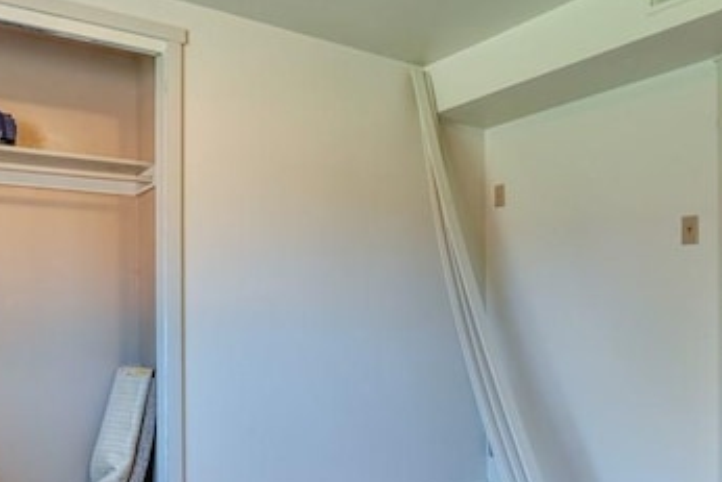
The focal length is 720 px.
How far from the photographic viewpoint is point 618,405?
3.36 metres

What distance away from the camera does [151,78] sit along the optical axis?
12.3ft

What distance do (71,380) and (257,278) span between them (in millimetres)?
1152

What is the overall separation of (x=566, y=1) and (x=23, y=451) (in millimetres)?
3210

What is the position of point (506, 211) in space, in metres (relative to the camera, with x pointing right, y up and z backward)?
(0.80, 0.15, -3.99)

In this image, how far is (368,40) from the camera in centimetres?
355

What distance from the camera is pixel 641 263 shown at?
3299 millimetres

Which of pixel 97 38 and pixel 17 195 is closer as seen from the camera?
pixel 97 38

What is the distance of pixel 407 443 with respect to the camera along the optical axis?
3678 millimetres

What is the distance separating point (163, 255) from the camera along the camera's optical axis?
3.02 meters

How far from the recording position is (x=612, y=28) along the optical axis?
293 cm

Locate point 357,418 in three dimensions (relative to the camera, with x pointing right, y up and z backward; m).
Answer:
(-0.01, -0.88, -3.51)

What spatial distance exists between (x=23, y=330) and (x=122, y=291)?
508 millimetres

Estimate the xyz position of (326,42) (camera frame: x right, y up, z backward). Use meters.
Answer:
(-0.16, 0.94, -3.56)

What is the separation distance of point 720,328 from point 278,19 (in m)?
2.32

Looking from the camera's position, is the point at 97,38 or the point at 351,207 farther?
the point at 351,207

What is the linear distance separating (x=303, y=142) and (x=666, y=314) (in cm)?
183

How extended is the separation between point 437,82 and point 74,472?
2721 mm

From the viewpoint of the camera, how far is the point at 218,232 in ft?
10.4

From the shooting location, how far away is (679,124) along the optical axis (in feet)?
10.4

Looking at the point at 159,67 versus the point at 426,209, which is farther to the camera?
the point at 426,209
